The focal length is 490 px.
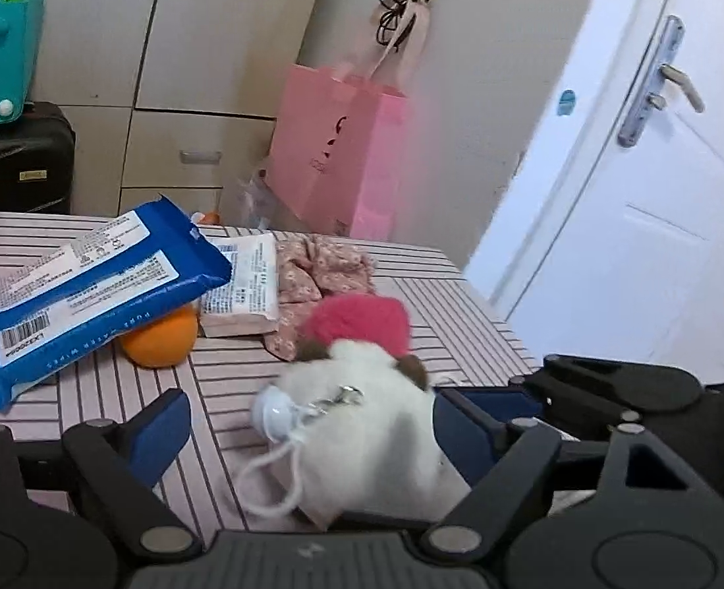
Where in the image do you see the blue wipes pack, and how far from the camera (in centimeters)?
[91,297], 19.6 centimeters

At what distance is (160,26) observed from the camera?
2.640 feet

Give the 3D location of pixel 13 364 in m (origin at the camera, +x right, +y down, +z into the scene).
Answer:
(-0.144, 0.031, 0.167)

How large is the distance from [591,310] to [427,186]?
0.449 m

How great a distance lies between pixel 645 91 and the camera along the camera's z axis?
1.925 ft

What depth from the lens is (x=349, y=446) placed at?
0.168m

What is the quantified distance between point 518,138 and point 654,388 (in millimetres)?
482

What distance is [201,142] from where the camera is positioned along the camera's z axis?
1.036m

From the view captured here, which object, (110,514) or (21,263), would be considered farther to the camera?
(21,263)

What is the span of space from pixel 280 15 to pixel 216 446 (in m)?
0.989

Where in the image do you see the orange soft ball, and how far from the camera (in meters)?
[163, 340], 0.219 meters

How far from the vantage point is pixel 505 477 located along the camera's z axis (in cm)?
8.0

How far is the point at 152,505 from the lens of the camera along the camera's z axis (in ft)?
0.214

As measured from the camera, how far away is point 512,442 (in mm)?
105

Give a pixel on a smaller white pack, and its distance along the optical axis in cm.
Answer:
[246, 284], 27.3 cm

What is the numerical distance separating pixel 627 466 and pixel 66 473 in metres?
0.106

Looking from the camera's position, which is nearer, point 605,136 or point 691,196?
point 605,136

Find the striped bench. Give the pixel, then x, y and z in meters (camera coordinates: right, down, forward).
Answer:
[433, 297], at (0.060, 0.003, 0.407)

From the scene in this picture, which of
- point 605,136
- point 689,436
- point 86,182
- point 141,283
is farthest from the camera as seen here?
point 86,182

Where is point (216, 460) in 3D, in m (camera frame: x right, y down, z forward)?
(-0.065, 0.076, 0.208)

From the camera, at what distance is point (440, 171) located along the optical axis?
71.3cm
